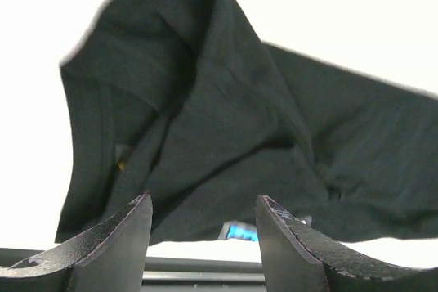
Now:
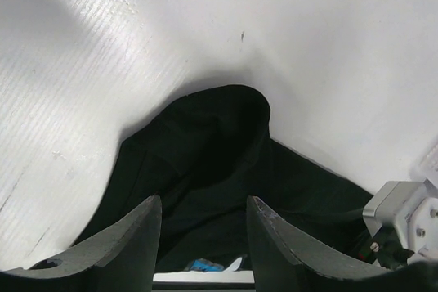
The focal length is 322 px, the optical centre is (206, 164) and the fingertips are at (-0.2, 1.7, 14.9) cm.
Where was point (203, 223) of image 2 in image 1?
[217, 172]
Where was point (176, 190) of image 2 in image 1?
[157, 129]
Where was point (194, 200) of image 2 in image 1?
[183, 138]
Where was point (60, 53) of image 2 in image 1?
out of view
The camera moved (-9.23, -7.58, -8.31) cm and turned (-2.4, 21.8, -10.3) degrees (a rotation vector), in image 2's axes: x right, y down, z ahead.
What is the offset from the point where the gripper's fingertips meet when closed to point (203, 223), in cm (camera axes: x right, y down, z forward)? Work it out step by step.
In image 1: (217, 172)
Lens distortion: small
With the camera's turn undone = (217, 172) rotated by (2.4, -21.8, 10.3) degrees = (90, 149)
Parallax in x = 90 - 203 = -113 px
Pixels from centre = 90 - 206 = -116 px
Depth = (focal length * move right - pixels from centre * move ahead) / parallax = (322 * (-9.23) - (-116) * (-8.31)) / (-113) = (-2972.06 - 963.96) / (-113) = -3936.02 / (-113) = 34.8 cm
Right of the camera = (x - centre x) * depth / focal length = (203 - 206) * 34.8 / 322 = -0.3 cm
Down from the camera = (y - centre y) * depth / focal length = (223 - 164) * 34.8 / 322 = 6.4 cm
Offset = (right, down, depth) - fingertips = (-0.3, 6.4, 34.8) - (-0.2, 1.7, 14.9) = (-0.1, 4.7, 19.9) cm
Between the fingers? no
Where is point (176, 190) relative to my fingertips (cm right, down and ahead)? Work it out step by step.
In image 1: (157, 129)
Lens distortion: small
With the camera's turn undone = (157, 129) rotated by (2.4, -21.8, 10.3) degrees = (27, 88)
Parallax in x = 27 - 176 = -149 px
Pixels from centre = 27 - 206 = -179 px
Depth = (focal length * move right - pixels from centre * move ahead) / parallax = (322 * (-9.23) - (-179) * (-8.31)) / (-149) = (-2972.06 - 1487.49) / (-149) = -4459.55 / (-149) = 29.9 cm
Right of the camera = (x - centre x) * depth / focal length = (176 - 206) * 29.9 / 322 = -2.8 cm
Down from the camera = (y - centre y) * depth / focal length = (190 - 164) * 29.9 / 322 = 2.4 cm
Offset = (right, down, depth) - fingertips = (-2.8, 2.4, 29.9) - (-0.2, 1.7, 14.9) = (-2.6, 0.7, 15.0) cm
Between the fingers? no
